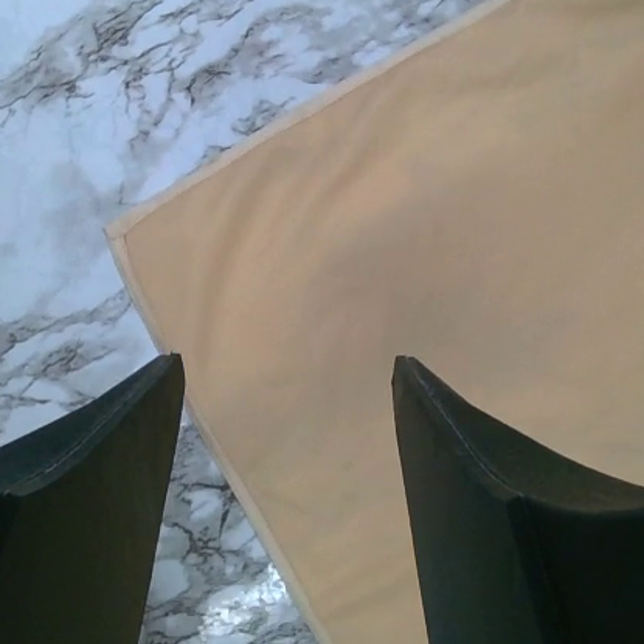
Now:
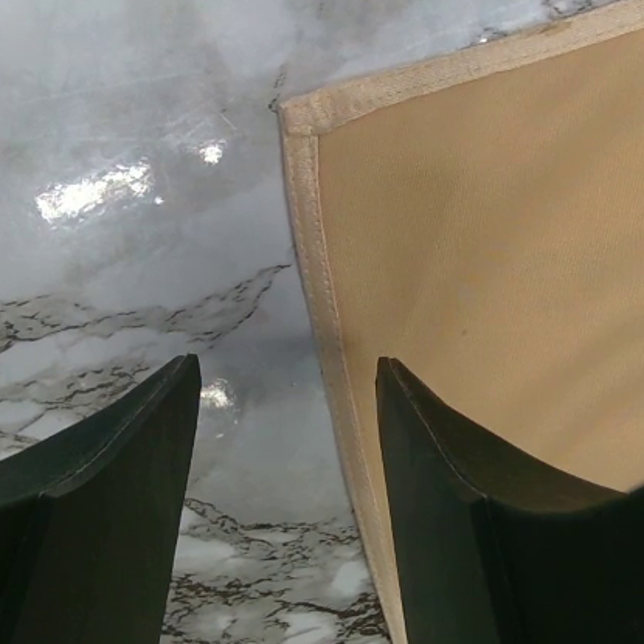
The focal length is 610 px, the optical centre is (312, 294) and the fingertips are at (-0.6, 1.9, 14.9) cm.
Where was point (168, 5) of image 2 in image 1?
[68, 170]
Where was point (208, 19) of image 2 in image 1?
[85, 172]
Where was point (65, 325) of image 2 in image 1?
[39, 329]
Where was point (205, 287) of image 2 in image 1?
[104, 296]
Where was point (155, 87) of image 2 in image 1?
[67, 204]
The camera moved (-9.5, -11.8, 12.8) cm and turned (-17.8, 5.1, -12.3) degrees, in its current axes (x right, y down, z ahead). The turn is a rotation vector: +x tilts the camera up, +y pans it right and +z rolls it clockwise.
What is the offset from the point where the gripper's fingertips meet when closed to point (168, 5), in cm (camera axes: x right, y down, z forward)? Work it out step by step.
Match in image 1: (68, 170)
Lens distortion: small
Corrected for the turn = (68, 170) rotated by (17.8, -5.1, 12.3) degrees = (23, -126)
Disparity in x = 23 − 168 = -145 px
Pixels from centre = 23 − 312 = -289 px
Depth = (focal length × move right − pixels from centre × move ahead) ÷ disparity = (610 × (-9.5) − (-289) × 12.8) ÷ (-145) = (-5795 − (-3699.2)) ÷ (-145) = -2095.8 ÷ (-145) = 14.5 cm
Right of the camera = (x − centre x) × depth ÷ focal length = (168 − 312) × 14.5 ÷ 610 = -3.4 cm
Down from the camera = (y − centre y) × depth ÷ focal length = (5 − 294) × 14.5 ÷ 610 = -6.9 cm
Offset = (right, down, depth) − fingertips = (-3.4, -6.9, 14.5) − (-0.6, 1.9, 14.9) = (-2.8, -8.8, -0.4) cm
Would the fingertips close on that exact spot? no
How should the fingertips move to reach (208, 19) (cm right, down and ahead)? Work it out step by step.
Match in image 1: (85, 172)
Lens distortion: small
Corrected for the turn = (85, 172) rotated by (17.8, -5.1, 12.3) degrees = (44, -118)
Disparity in x = 44 − 208 = -164 px
Pixels from centre = 44 − 312 = -268 px
Depth = (focal length × move right − pixels from centre × move ahead) ÷ disparity = (610 × (-9.5) − (-268) × 12.8) ÷ (-164) = (-5795 − (-3430.4)) ÷ (-164) = -2364.6 ÷ (-164) = 14.4 cm
Right of the camera = (x − centre x) × depth ÷ focal length = (208 − 312) × 14.4 ÷ 610 = -2.5 cm
Down from the camera = (y − centre y) × depth ÷ focal length = (19 − 294) × 14.4 ÷ 610 = -6.5 cm
Offset = (right, down, depth) − fingertips = (-2.5, -6.5, 14.4) − (-0.6, 1.9, 14.9) = (-1.9, -8.4, -0.5) cm
Would the fingertips close on that exact spot? no
